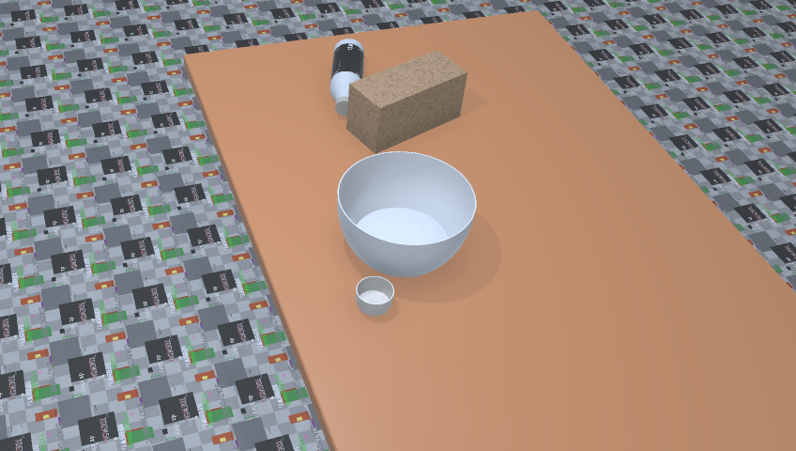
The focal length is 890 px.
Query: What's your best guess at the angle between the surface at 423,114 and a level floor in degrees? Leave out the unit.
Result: 90
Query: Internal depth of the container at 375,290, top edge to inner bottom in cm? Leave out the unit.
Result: 2.4
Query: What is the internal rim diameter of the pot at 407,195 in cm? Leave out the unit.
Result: 18.7
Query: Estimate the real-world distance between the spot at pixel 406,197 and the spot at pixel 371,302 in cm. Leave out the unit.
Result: 20.4
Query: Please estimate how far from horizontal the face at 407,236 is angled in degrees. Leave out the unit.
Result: 0
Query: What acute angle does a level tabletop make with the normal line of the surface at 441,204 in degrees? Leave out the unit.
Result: 24
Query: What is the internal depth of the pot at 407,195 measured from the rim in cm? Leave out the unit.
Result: 8.6
